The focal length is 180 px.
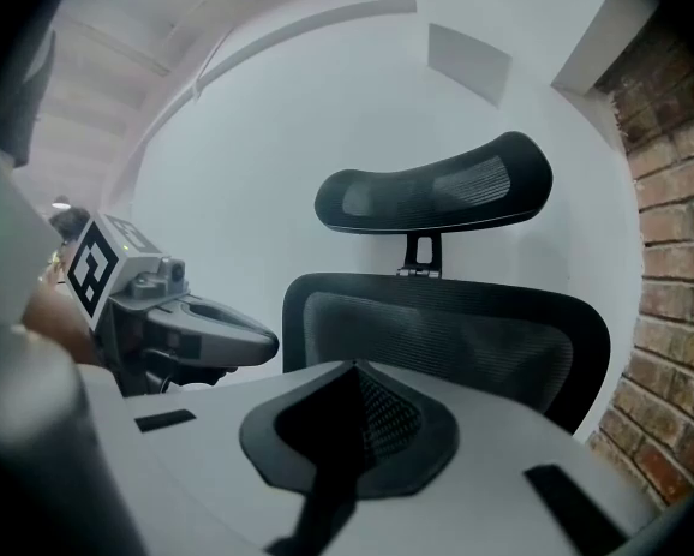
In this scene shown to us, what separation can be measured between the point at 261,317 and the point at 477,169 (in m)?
0.568

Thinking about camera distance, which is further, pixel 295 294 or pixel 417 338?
pixel 295 294

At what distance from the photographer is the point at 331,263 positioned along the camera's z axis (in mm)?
426

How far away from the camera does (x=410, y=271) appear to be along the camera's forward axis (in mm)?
290

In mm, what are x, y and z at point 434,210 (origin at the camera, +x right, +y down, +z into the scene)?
(124, -97, 233)

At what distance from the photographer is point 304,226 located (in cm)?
44.3

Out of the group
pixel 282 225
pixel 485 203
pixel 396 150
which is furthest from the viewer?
pixel 282 225

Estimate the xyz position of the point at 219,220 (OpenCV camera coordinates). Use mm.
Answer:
(-430, -190, 531)

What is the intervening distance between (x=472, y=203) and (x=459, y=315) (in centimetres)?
15.3

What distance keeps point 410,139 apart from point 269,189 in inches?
15.35

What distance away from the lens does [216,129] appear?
0.510 meters

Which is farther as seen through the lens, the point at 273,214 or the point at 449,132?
the point at 273,214

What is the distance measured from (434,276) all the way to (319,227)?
289 millimetres

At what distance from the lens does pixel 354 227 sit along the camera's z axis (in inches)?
11.83

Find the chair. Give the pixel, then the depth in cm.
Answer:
(455,328), 22.7 cm

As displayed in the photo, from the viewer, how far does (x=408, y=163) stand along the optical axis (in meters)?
0.349

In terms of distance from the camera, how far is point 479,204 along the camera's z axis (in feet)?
0.610

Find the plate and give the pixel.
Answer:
(470, 59)

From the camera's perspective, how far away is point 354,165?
0.388 metres
